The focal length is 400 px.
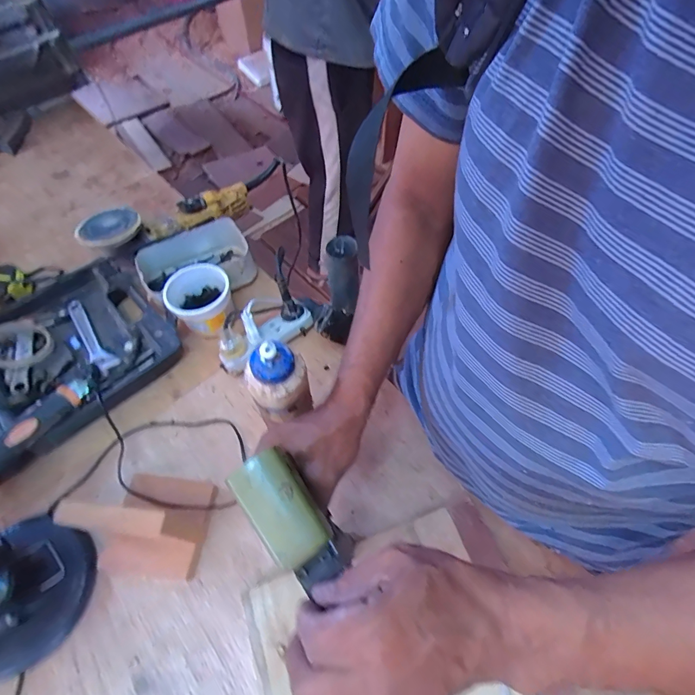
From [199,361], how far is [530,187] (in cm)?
51.9

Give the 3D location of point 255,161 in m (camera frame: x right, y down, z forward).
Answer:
(-0.520, -1.051, 2.238)

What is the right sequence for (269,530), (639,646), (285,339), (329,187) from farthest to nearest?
(329,187) → (285,339) → (269,530) → (639,646)

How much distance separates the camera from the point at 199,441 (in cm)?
52.4

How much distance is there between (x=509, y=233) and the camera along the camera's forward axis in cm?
21.3

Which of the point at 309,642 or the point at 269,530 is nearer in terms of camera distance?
the point at 309,642

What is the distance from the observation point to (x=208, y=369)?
592mm

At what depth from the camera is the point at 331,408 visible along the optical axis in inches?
14.21

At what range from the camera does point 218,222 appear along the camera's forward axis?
0.682m

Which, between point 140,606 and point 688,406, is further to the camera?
point 140,606

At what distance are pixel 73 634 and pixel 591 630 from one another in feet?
1.593

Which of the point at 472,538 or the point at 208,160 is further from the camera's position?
the point at 208,160

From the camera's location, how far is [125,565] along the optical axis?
1.431ft

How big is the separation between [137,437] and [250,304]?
23.3cm

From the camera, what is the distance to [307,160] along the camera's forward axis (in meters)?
1.165

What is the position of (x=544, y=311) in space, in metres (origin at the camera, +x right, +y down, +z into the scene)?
(0.111, -0.020, 0.222)

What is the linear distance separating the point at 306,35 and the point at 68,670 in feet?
3.680

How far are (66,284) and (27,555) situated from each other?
426 mm

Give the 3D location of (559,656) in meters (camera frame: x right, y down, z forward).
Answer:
(0.116, 0.169, 0.217)

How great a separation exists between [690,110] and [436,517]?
0.436m

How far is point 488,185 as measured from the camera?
0.221 metres

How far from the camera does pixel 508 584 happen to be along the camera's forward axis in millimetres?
237

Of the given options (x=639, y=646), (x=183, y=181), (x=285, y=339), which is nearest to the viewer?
(x=639, y=646)
